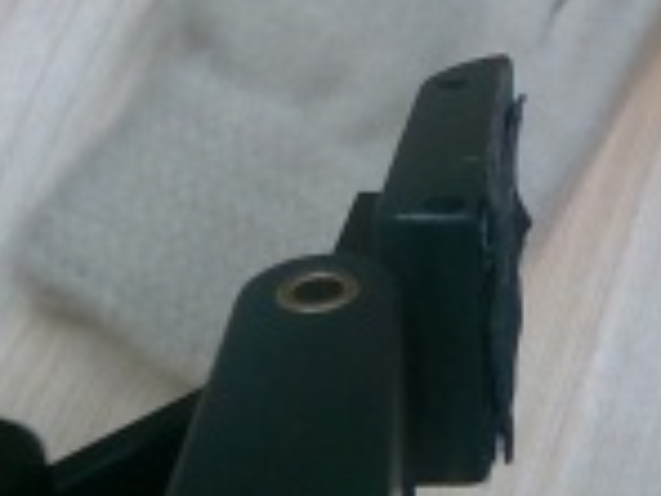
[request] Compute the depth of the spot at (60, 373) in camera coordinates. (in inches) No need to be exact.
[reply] 8 inches
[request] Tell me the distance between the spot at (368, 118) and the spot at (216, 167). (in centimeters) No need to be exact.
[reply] 3 centimeters
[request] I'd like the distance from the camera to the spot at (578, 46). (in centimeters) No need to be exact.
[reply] 21 centimeters
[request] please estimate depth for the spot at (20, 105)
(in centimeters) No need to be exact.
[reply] 21 centimeters
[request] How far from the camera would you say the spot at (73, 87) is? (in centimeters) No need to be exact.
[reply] 21 centimeters
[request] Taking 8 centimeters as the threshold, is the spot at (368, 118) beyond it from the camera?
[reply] yep
